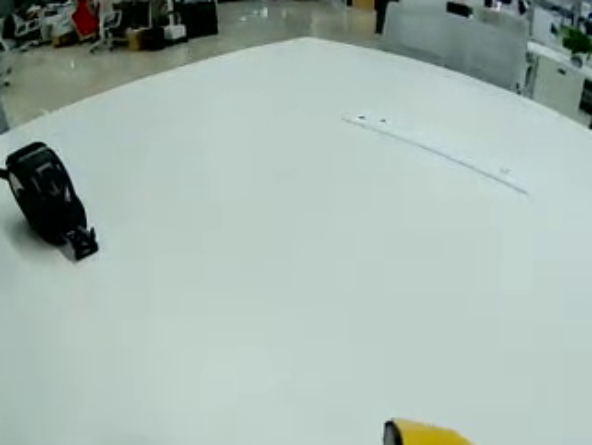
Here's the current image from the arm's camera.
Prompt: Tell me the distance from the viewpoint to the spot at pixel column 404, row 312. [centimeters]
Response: about 28.7 cm

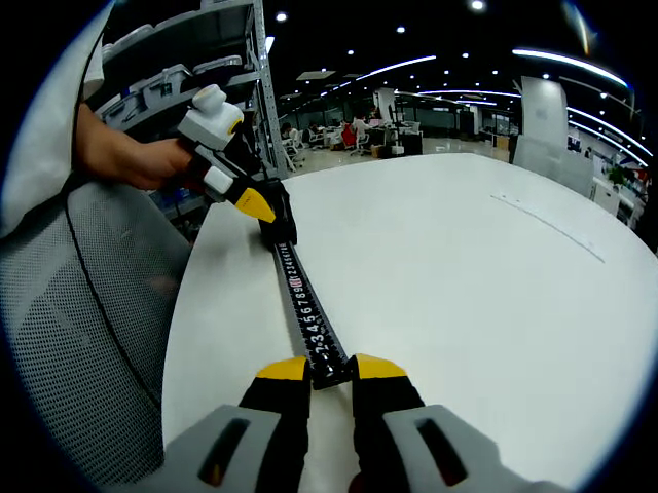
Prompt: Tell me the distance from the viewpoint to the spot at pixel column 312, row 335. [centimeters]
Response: about 13.9 cm

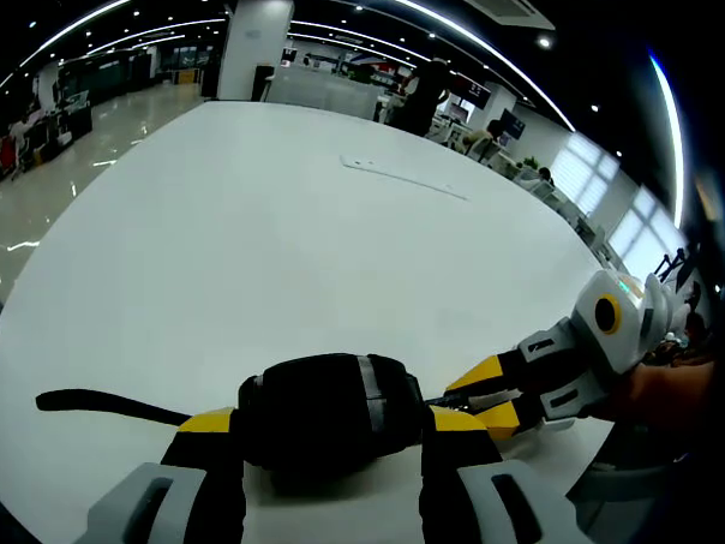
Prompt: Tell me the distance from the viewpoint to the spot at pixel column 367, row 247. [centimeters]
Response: about 28.3 cm

